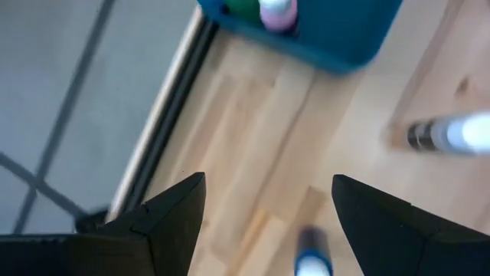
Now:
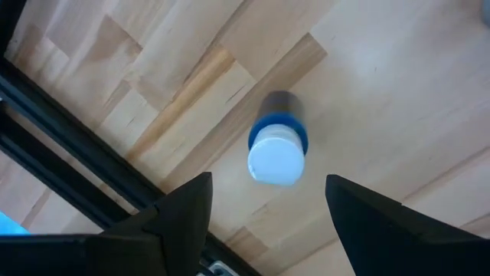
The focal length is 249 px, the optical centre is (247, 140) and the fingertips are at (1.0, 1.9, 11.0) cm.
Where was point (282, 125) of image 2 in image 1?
[312, 256]
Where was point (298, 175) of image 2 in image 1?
out of view
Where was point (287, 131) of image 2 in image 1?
[316, 260]
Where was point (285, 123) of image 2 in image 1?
[314, 254]
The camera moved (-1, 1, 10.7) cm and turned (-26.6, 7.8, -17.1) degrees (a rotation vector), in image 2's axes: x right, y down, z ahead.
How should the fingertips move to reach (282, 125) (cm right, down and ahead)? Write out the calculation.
Match in image 1: (312, 256)
Lens distortion: small
Corrected for the turn = (312, 256) rotated by (26.6, -7.8, 17.1) degrees = (256, 141)
Parallax in x = 256 - 282 = -26 px
Pixels from centre = 256 - 247 = 9 px
Depth = (focal length * move right - pixels from centre * move ahead) / parallax = (249 * (-1) - 9 * 10.7) / (-26) = (-249 - 96.3) / (-26) = -345.3 / (-26) = 13.3 cm
Right of the camera = (x - centre x) * depth / focal length = (282 - 247) * 13.3 / 249 = 1.9 cm
Down from the camera = (y - centre y) * depth / focal length = (125 - 140) * 13.3 / 249 = -0.8 cm
Offset = (right, down, depth) - fingertips = (1.9, -0.8, 13.3) - (1.0, 1.9, 11.0) = (0.9, -2.7, 2.3) cm
Is that point where the fingertips would close? no
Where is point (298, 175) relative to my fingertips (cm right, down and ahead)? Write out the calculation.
Match in image 1: out of view, so can't triangulate
Depth ≈ 11.7 cm
Right of the camera = (x - centre x) * depth / focal length = (298 - 247) * 11.7 / 249 = 2.4 cm
Down from the camera = (y - centre y) * depth / focal length = (175 - 140) * 11.7 / 249 = 1.6 cm
Offset = (right, down, depth) - fingertips = (2.4, 1.6, 11.7) - (1.0, 1.9, 11.0) = (1.4, -0.3, 0.7) cm
Is that point where the fingertips would close? maybe
